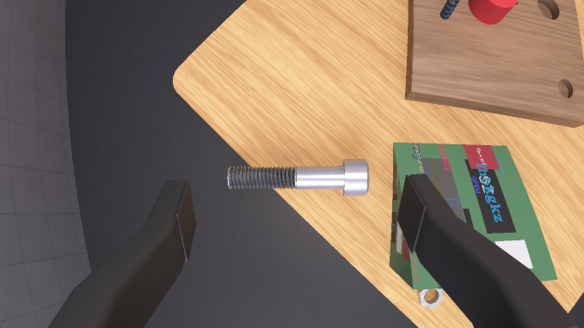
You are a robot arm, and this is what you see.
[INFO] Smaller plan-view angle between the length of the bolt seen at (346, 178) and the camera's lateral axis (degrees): 0
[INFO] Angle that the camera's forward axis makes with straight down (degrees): 7
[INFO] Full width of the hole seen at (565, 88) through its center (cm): 1.5
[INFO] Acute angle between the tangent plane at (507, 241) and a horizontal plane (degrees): 40
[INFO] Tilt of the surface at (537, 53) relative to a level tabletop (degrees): 0
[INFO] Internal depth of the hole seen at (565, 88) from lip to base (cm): 0.7
